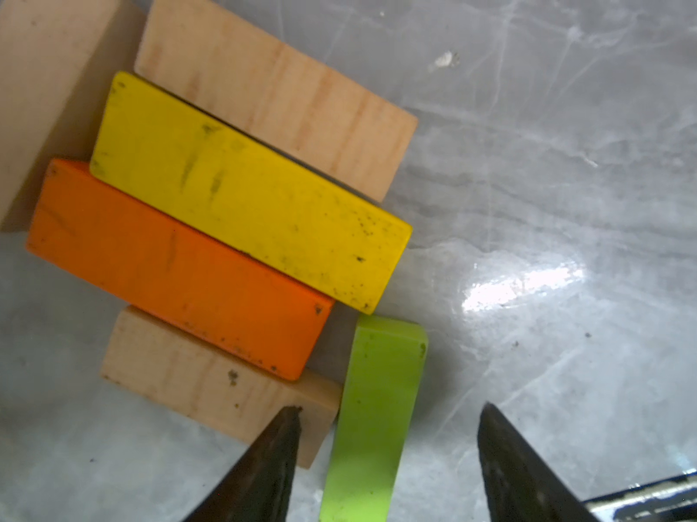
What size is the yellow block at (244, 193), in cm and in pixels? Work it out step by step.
True span ≈ 9.0 cm
Opposite edges: (103, 120), (392, 271)
Span in pixels = √((392 - 103)² + (271 - 120)²) = 326 px
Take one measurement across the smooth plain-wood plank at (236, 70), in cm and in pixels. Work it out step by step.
True span ≈ 7.5 cm
Opposite edges: (147, 22), (401, 160)
Span in pixels = √((401 - 147)² + (160 - 22)²) = 289 px
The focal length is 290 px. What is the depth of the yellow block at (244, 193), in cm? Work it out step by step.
Depth = focal length · true span / span in pixels = 290 · 9.0 / 326 = 8.0 cm
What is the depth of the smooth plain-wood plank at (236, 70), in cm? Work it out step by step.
Depth = focal length · true span / span in pixels = 290 · 7.5 / 289 = 7.5 cm
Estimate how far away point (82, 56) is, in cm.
7.9
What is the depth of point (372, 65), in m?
0.092
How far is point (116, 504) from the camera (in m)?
0.121
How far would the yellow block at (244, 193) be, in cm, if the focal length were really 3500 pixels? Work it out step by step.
Depth = focal length · true span / span in pixels = 3500 · 9.0 / 326 = 96.6 cm
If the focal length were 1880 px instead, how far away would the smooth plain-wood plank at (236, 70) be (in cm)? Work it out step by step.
Depth = focal length · true span / span in pixels = 1880 · 7.5 / 289 = 48.8 cm
